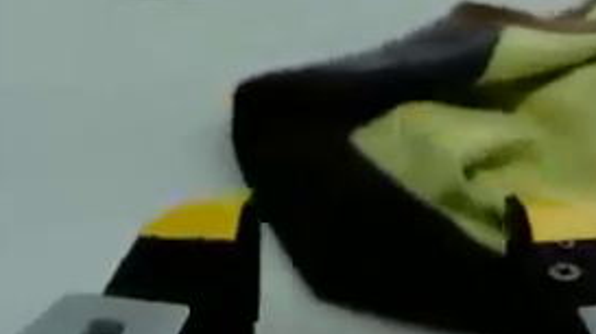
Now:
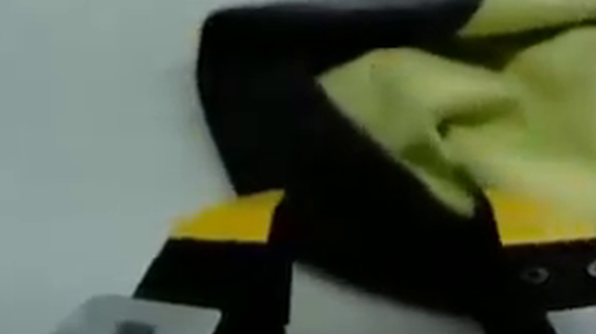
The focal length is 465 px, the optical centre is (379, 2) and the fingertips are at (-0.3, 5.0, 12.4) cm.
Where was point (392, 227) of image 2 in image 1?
[423, 264]
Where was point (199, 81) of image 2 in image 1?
[236, 148]
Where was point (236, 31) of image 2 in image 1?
[271, 98]
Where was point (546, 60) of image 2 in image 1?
[557, 99]
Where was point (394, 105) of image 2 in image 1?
[425, 157]
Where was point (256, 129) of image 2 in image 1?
[295, 189]
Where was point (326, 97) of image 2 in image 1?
[360, 154]
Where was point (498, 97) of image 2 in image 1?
[516, 139]
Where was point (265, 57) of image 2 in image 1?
[300, 121]
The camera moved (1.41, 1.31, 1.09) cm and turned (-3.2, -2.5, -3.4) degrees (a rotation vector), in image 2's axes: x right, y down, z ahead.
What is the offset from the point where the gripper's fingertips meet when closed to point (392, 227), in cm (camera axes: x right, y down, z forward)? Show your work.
In image 1: (423, 264)
Lens distortion: too large to triangulate
Depth ~ 12.0 cm
Right of the camera ~ 0.4 cm
Down from the camera ~ 6.3 cm
From the fingertips = (right, down, depth) - fingertips = (0.4, 6.3, 12.0) - (-0.3, 5.0, 12.4) = (0.7, 1.3, -0.4) cm
Between the fingers? maybe
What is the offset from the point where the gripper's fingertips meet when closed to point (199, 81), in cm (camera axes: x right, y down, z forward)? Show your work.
In image 1: (236, 148)
Lens distortion: large, but it has little effect on this depth
Without the rotation = (236, 148) rotated by (3.2, 2.5, 3.4) degrees = (253, 110)
Disparity in x = 253 - 199 = 54 px
Pixels from centre = 253 - 379 = -126 px
Depth = (focal length * move right - pixels from centre * move ahead) / disparity = (465 * 1.41 - (-126) * 1.09) / 54 = (655.65 - (-137.34)) / 54 = 792.99 / 54 = 14.7 cm
Right of the camera ~ -6.1 cm
Down from the camera ~ 2.7 cm
From the fingertips = (right, down, depth) - fingertips = (-6.1, 2.7, 14.7) - (-0.3, 5.0, 12.4) = (-5.8, -2.3, 2.3) cm
Between the fingers? no
